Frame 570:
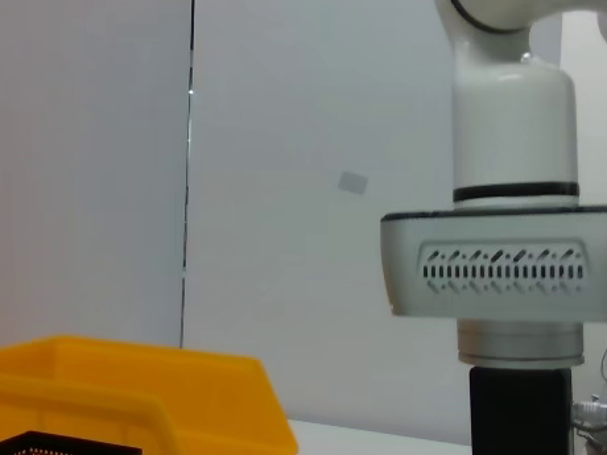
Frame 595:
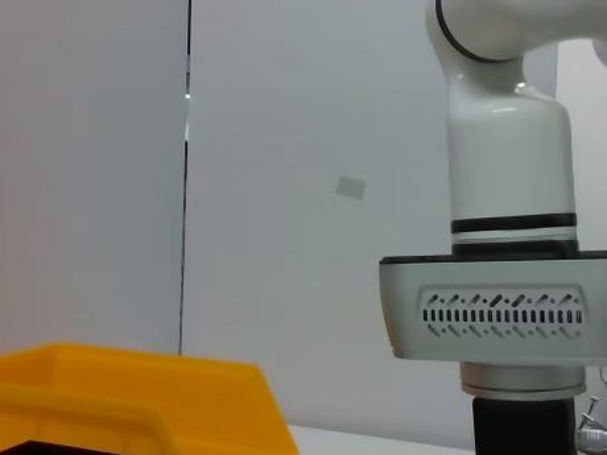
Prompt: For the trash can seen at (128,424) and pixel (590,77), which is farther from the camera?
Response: pixel (590,77)

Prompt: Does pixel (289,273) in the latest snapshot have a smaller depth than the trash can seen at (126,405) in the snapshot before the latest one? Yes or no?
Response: no

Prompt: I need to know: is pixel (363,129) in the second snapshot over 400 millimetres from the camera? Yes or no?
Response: yes

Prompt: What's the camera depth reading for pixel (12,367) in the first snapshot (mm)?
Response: 587 millimetres

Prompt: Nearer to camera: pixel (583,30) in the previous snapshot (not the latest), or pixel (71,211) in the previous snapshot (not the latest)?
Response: pixel (71,211) in the previous snapshot (not the latest)

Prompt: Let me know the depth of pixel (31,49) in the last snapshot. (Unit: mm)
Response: 679 millimetres

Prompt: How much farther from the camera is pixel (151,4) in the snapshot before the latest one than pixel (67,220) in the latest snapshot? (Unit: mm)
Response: 122 millimetres

